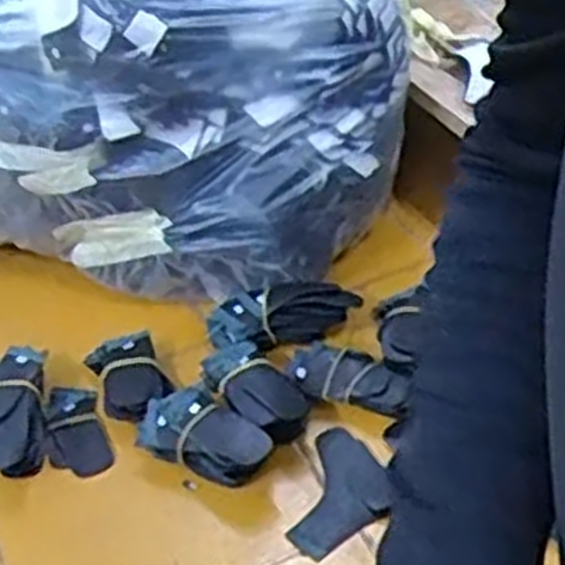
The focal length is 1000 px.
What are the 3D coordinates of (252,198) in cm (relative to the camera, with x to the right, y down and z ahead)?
(-2.2, -6.2, 73.5)

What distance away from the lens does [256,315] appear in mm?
750

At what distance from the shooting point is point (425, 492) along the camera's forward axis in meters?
0.336

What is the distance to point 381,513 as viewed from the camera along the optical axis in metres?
0.630

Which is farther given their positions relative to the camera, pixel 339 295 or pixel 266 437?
pixel 339 295

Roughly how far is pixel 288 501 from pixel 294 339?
0.133m

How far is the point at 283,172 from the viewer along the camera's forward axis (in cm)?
74.1

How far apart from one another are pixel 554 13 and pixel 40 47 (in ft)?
1.635

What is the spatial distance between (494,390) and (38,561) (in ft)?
1.268

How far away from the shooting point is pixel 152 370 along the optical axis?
28.28 inches

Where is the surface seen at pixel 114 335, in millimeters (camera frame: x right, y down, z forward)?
(-129, 40, 768)

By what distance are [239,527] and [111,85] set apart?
313 millimetres

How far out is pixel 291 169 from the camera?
0.744 metres

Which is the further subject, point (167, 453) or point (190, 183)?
point (190, 183)

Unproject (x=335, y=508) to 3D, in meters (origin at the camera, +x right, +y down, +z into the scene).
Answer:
(0.033, 0.140, 0.637)

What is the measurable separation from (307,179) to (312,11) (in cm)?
12.4

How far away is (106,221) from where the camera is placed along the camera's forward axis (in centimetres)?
76.0

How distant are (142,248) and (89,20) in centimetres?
18.0

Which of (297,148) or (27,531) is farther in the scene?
(297,148)

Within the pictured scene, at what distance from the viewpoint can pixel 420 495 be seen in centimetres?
33.6

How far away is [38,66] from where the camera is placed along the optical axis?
0.733 metres
